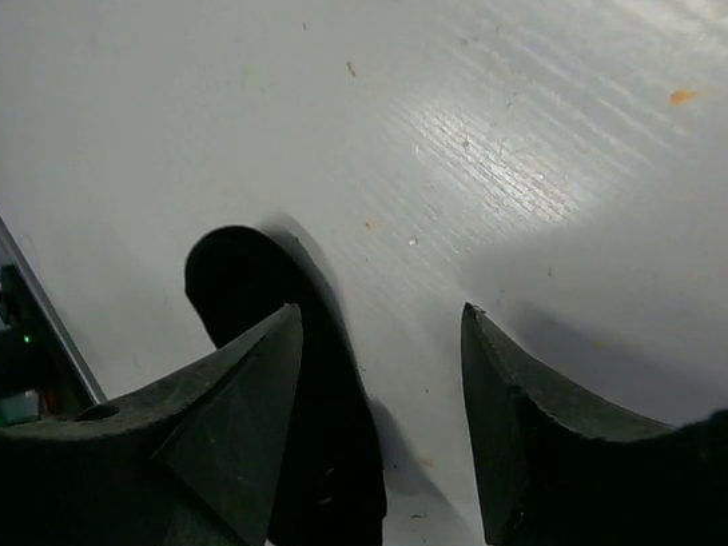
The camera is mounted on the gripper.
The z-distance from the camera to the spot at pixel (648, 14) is 0.116 m.
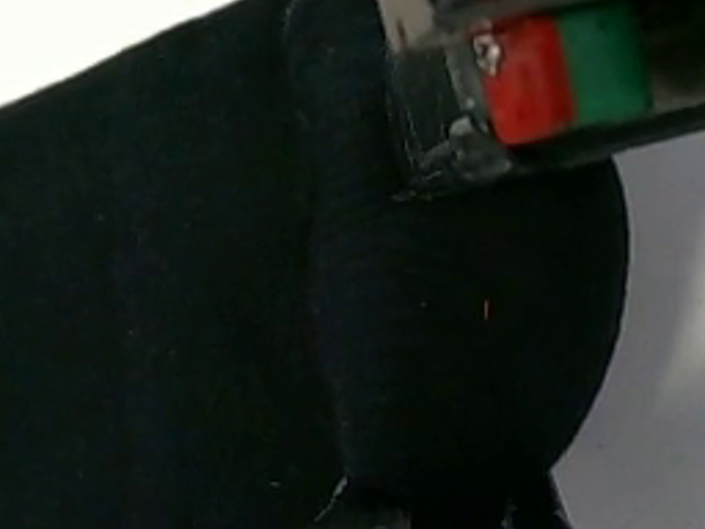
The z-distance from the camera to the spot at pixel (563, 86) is 0.048 m.
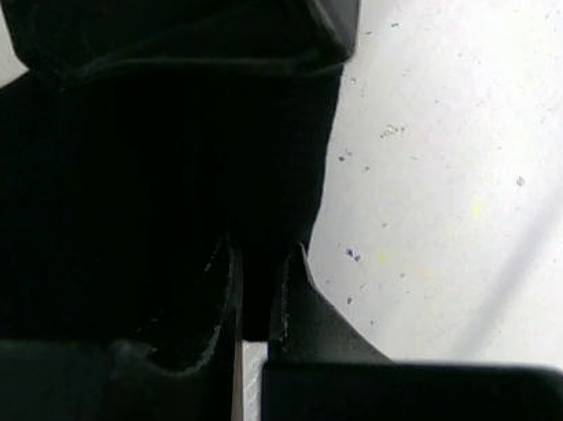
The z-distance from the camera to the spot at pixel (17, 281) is 0.142 m.
